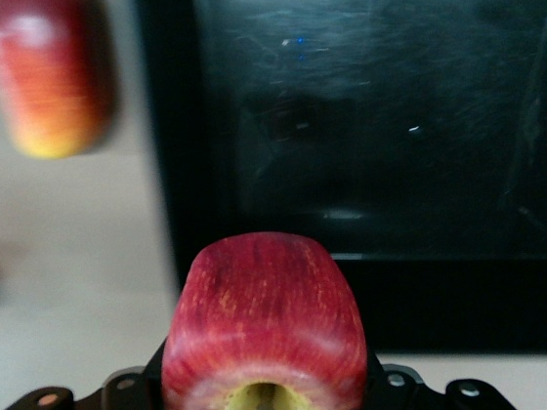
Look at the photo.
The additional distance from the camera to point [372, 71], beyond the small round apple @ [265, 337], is 150 millimeters.
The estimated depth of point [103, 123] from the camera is 262 millimeters.
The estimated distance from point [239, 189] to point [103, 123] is 107 millimeters.
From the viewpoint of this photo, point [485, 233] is 302 millimeters away.
